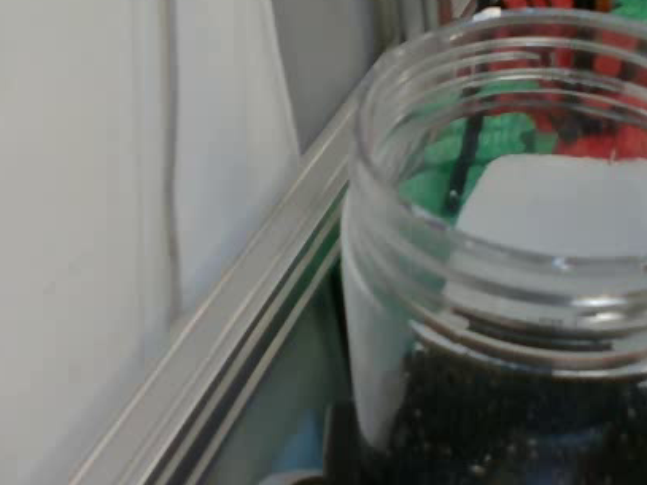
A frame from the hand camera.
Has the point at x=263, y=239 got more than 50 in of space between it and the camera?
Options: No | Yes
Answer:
No
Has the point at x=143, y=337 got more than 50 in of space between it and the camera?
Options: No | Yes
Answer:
No
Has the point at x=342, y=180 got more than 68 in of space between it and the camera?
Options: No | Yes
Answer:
No
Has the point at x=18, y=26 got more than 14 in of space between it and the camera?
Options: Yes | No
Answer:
Yes
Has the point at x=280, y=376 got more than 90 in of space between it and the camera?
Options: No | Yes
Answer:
No
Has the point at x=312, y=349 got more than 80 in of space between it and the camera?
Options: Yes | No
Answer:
No
